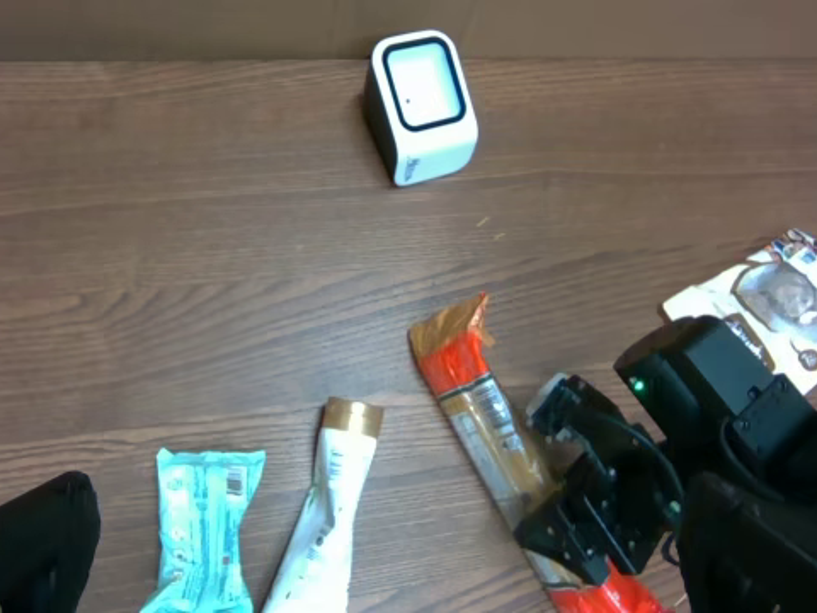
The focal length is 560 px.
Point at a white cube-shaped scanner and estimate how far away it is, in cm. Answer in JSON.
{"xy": [419, 111], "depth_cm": 53.0}
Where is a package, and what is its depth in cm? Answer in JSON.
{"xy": [208, 482], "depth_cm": 43.9}
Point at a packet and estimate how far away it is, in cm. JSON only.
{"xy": [787, 298], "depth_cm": 59.2}
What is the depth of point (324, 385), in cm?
50.4
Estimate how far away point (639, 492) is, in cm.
37.1
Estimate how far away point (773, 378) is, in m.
0.316
